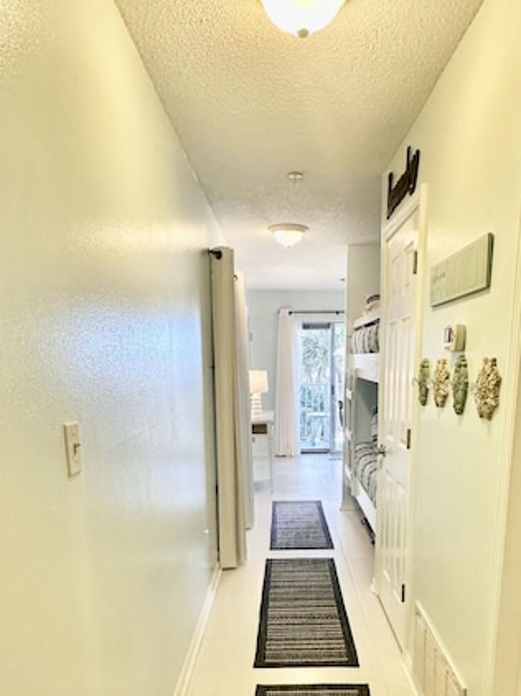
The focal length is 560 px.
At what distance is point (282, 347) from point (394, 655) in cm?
577

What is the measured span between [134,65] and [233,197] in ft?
5.80

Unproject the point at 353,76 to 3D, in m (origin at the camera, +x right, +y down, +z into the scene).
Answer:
(0.35, -0.92, 2.31)

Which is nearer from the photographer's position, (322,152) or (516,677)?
(516,677)

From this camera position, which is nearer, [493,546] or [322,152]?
[493,546]

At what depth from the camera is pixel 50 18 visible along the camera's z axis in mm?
1398

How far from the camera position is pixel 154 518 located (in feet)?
6.42

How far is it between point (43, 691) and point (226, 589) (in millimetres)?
2520

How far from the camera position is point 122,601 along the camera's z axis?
1.52m

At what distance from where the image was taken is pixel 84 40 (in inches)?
63.7

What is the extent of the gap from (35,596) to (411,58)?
6.79 ft

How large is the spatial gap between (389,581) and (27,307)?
2.43 meters

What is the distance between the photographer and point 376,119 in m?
2.67

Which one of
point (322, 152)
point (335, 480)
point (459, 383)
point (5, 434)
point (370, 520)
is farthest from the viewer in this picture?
point (335, 480)

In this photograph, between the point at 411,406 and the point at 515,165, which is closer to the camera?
the point at 515,165

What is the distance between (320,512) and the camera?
16.6ft

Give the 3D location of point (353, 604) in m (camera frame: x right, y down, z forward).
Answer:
(0.55, 1.53, 3.03)

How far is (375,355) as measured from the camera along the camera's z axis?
411cm

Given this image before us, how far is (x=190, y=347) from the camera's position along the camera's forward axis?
296 centimetres

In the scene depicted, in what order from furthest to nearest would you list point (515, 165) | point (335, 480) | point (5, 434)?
point (335, 480) > point (515, 165) > point (5, 434)

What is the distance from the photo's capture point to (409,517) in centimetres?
239

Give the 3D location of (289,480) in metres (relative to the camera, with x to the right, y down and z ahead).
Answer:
(0.35, 1.64, 6.52)

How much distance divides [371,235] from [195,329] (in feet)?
7.28
